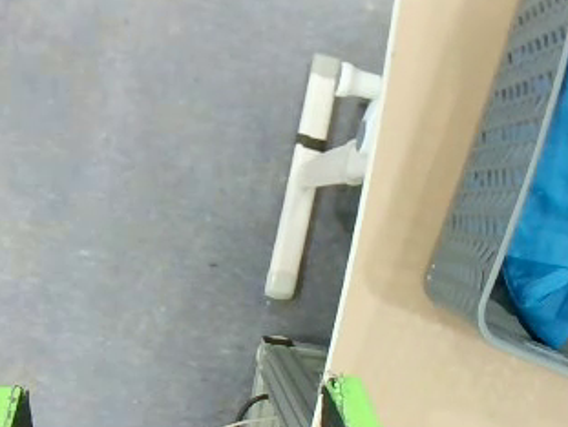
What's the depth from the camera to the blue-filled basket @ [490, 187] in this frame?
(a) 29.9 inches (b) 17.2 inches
(b)
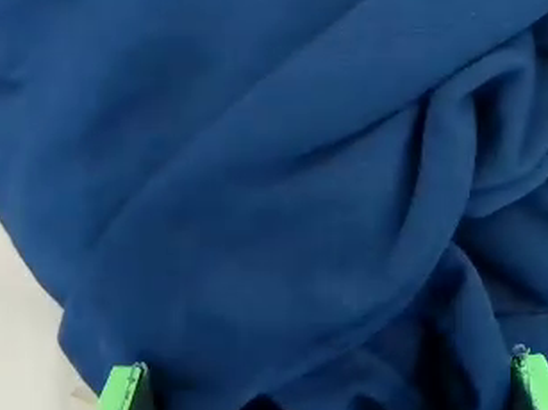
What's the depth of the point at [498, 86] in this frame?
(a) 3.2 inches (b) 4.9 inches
(b)
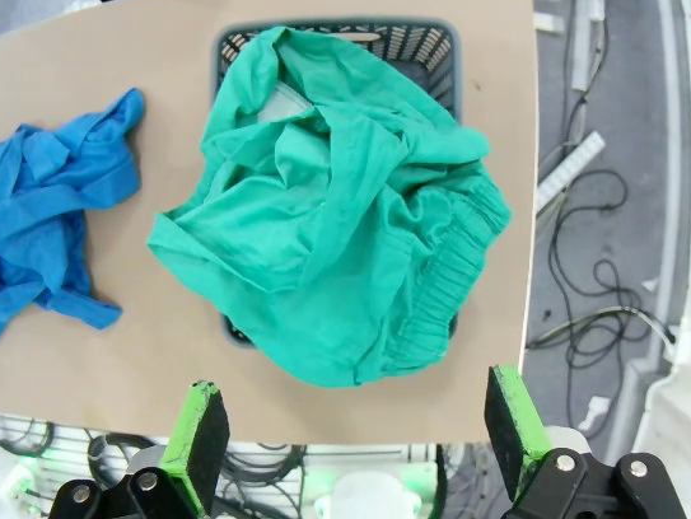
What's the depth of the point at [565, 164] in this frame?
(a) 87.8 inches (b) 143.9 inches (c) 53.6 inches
(c)
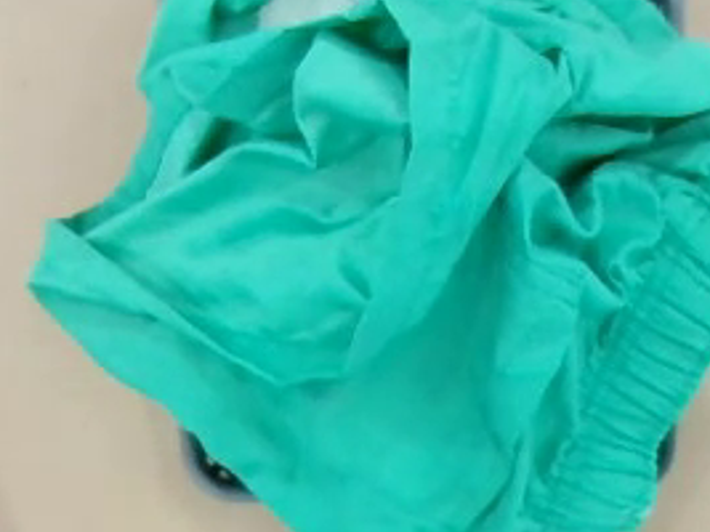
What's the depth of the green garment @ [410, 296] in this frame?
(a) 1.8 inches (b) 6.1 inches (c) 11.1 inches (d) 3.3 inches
(c)
